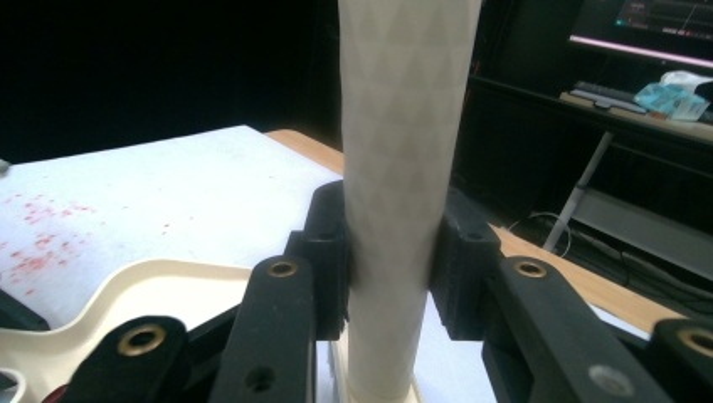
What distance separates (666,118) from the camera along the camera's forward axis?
3.193 feet

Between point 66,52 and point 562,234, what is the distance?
1.796 m

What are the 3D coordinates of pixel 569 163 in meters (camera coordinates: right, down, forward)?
(0.891, -0.157, 1.518)

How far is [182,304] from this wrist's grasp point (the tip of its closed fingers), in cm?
21.7

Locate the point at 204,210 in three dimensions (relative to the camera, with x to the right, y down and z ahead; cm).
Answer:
(-15.6, 1.0, 37.6)

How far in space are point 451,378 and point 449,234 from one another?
211 millimetres

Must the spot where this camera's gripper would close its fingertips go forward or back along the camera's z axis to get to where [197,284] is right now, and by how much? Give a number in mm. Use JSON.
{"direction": "forward", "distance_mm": 172}

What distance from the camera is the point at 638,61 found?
4.391 feet

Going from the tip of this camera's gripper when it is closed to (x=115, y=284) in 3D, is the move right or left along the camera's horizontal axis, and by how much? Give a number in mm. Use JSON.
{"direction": "left", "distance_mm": 180}

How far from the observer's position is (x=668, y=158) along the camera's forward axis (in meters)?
1.262

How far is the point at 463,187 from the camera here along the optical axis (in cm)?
203.1

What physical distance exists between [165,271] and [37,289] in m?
0.083

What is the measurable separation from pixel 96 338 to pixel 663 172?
164.7 cm

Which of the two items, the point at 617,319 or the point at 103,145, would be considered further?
the point at 103,145

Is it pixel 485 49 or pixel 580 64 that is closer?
pixel 580 64

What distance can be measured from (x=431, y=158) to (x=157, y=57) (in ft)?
4.378

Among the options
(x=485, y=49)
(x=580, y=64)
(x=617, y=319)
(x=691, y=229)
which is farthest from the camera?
(x=485, y=49)

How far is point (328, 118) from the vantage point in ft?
5.323

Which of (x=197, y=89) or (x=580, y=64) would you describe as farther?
(x=580, y=64)

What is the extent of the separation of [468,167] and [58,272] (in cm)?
190.8

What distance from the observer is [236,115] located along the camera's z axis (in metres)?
1.489

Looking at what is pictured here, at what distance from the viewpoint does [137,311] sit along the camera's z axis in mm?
257

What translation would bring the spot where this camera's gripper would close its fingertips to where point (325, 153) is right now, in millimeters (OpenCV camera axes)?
(-59, -85, 490)

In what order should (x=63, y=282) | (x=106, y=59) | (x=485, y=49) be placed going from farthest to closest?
(x=485, y=49), (x=106, y=59), (x=63, y=282)

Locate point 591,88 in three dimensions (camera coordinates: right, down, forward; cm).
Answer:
(77.8, -37.5, 120.0)

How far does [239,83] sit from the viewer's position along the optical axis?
56.89 inches

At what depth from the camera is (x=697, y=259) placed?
1.296 meters
